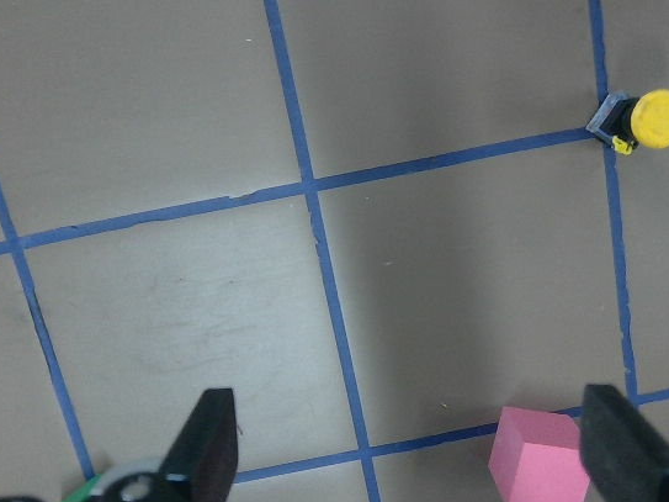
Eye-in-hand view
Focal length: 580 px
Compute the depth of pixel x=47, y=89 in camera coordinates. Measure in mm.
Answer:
about 440 millimeters
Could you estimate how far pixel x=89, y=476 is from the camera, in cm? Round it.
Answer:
about 51 centimeters
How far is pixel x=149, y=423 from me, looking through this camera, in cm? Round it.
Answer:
about 50 centimeters
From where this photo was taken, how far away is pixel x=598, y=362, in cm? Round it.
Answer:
about 48 centimeters
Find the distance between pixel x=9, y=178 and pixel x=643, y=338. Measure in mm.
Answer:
about 529 millimeters
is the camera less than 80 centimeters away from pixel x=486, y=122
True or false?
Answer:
true
